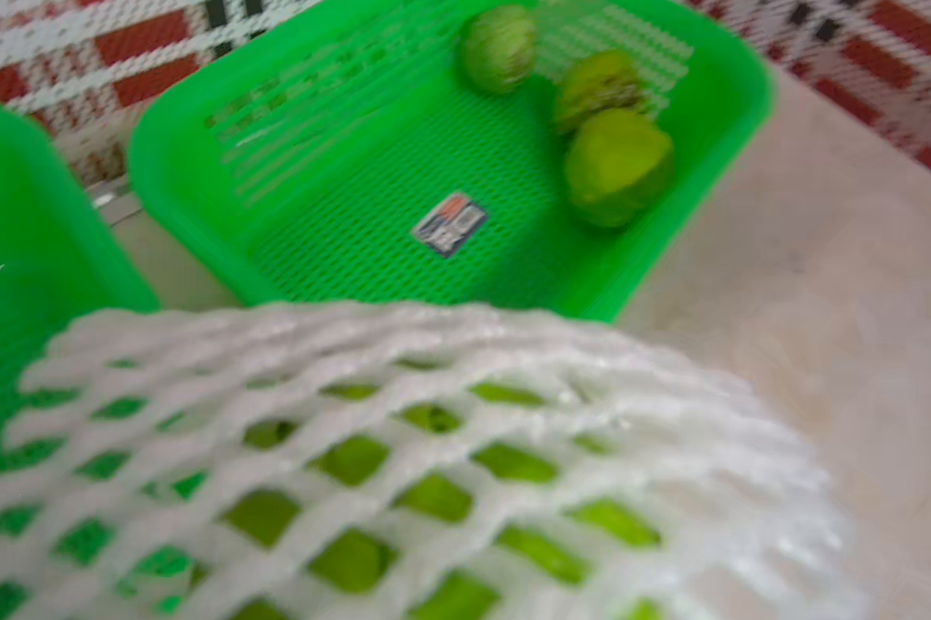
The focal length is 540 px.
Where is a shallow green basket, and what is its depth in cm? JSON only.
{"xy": [307, 146], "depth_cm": 38.1}
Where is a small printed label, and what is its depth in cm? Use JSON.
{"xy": [455, 219], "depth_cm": 39.4}
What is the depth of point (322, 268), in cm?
36.5
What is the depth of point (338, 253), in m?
0.372
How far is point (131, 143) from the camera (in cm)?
28.3
